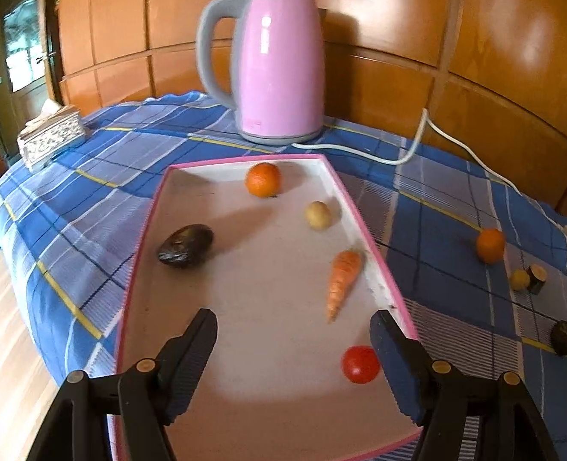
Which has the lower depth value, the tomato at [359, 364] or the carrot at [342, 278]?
The tomato.
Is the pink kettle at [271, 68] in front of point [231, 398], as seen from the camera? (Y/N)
N.
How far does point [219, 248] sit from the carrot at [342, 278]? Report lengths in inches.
4.4 in.
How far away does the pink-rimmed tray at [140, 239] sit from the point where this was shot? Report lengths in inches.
7.7 in.
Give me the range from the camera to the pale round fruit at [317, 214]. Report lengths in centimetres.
24.0 cm.
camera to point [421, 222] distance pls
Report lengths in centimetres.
27.5 cm.
